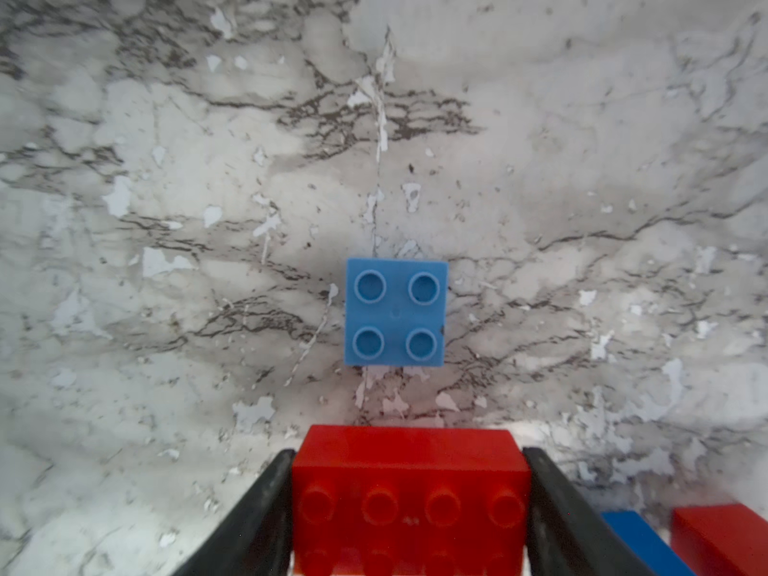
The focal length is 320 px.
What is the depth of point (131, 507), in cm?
12.2
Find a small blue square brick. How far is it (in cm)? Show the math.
Location: (395, 291)
Endpoints: (394, 365), (397, 259)
Apparent size = sqrt((397 - 394)**2 + (365 - 259)**2) = 106 px
Actual size ~ 3.1 cm
Distance from the camera = focal length * actual size / apparent size = 320 * 3.1 / 106 = 9.4 cm
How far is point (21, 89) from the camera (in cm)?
10.6
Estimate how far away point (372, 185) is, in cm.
11.5
